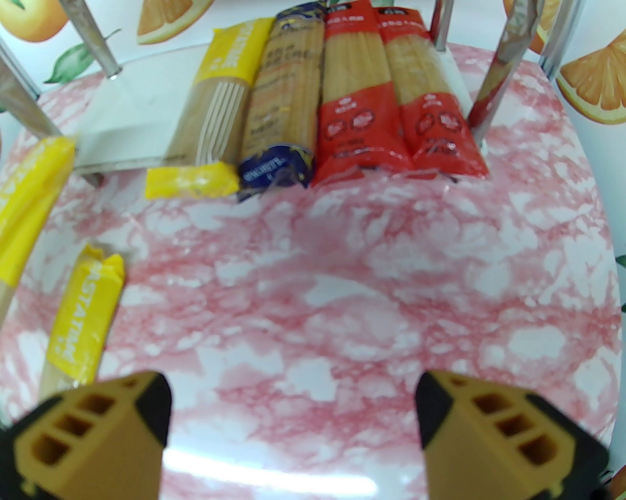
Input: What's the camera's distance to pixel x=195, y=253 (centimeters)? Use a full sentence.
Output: In camera coordinates, pixel x=195, y=253 has a depth of 33.3 cm.
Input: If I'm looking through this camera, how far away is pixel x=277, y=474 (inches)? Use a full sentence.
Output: Pixel x=277, y=474 is at a depth of 9.4 in.
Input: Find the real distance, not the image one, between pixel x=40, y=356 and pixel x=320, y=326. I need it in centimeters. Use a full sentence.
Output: Measured point to point, pixel x=40, y=356 and pixel x=320, y=326 are 36.8 cm apart.
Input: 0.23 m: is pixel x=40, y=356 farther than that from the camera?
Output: Yes.
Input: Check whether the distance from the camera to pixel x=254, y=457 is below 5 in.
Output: No.
